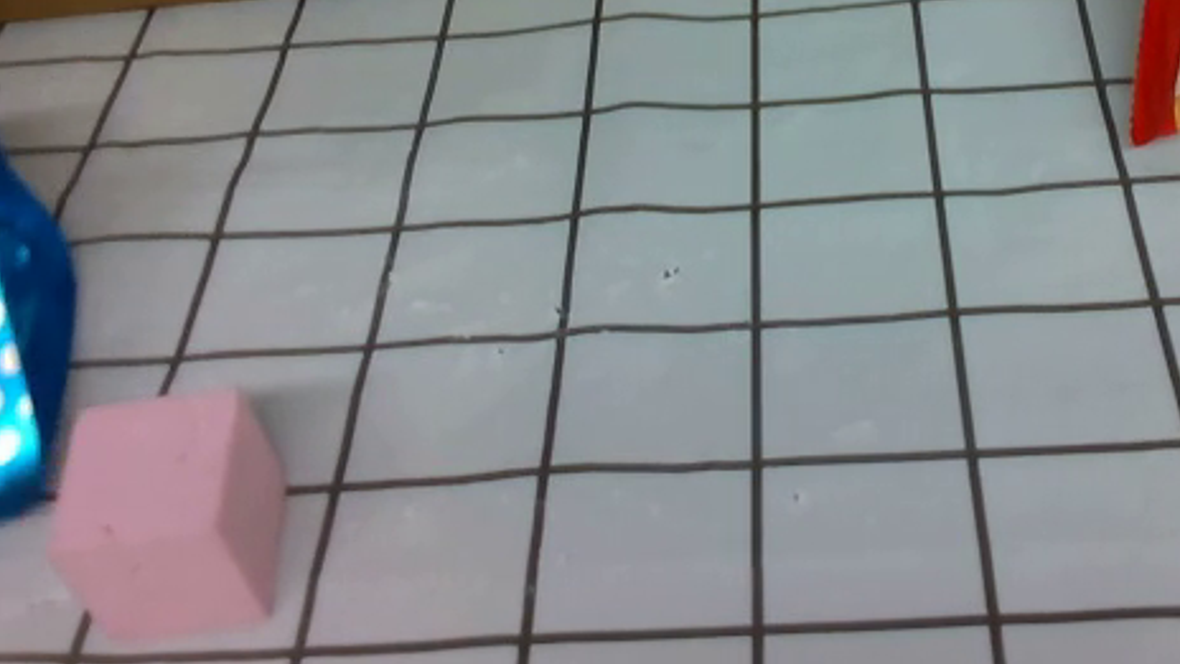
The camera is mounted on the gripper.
**how wide is the pink block, more than 10 centimeters?**
No.

**What's the range from the camera to the pink block in cm?**
31.3

